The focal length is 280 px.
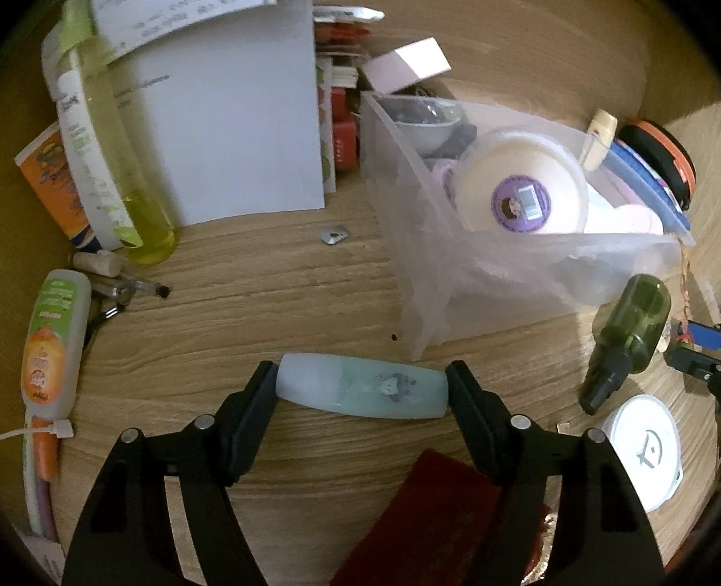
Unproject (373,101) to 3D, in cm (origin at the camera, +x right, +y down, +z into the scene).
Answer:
(0.8, -11.9, 14.8)

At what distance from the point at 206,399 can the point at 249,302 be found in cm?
5.9

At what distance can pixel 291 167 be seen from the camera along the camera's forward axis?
17.3cm

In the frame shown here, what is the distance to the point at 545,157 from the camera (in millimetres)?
96

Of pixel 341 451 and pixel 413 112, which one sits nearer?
pixel 341 451

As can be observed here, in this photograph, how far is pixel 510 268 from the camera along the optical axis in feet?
0.27

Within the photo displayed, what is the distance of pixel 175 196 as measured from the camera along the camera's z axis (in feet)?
0.56

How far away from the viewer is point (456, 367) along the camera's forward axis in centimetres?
10.5

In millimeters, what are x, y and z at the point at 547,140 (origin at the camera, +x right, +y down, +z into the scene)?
(84, -69, 93)

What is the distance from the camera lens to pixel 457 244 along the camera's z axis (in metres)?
0.07

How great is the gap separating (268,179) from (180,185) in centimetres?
7.0

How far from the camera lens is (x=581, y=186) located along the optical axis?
0.10m

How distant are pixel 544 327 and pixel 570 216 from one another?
0.223 ft

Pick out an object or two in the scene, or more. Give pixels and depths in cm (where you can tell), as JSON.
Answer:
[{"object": "dark red cloth", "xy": [423, 515], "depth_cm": 8.6}, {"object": "clear plastic bin", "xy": [455, 290]}, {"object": "wooden desk", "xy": [253, 318], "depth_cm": 14.6}, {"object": "pale blue tube", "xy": [361, 392], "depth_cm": 10.7}]

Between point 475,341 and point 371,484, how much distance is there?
0.09 metres

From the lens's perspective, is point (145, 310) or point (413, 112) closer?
point (145, 310)

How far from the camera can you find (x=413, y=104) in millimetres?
172

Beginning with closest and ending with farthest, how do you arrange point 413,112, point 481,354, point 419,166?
point 419,166 → point 481,354 → point 413,112
